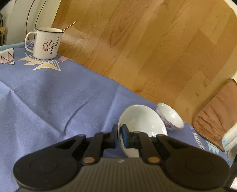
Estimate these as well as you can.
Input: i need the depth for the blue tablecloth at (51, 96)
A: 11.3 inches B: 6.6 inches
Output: B
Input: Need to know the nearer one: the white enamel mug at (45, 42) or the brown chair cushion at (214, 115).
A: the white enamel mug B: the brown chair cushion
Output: A
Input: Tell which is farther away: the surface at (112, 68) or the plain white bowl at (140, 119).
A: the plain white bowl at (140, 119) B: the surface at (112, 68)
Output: B
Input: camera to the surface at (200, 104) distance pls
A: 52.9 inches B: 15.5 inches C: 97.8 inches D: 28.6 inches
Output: B
